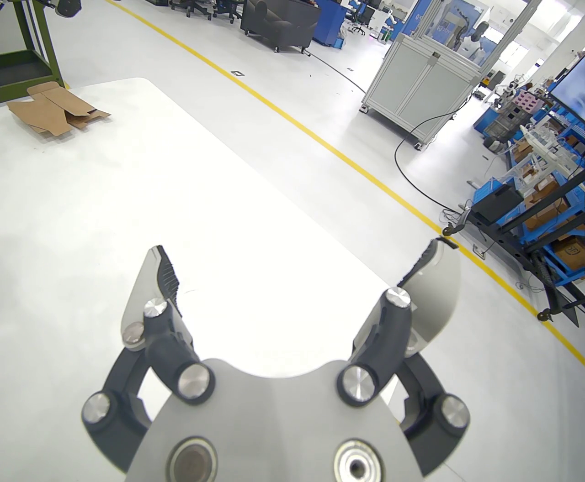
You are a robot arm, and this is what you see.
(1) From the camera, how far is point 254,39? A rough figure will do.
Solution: 3.4 meters
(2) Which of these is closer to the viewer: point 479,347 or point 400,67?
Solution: Point 479,347
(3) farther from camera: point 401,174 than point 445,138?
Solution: Nope
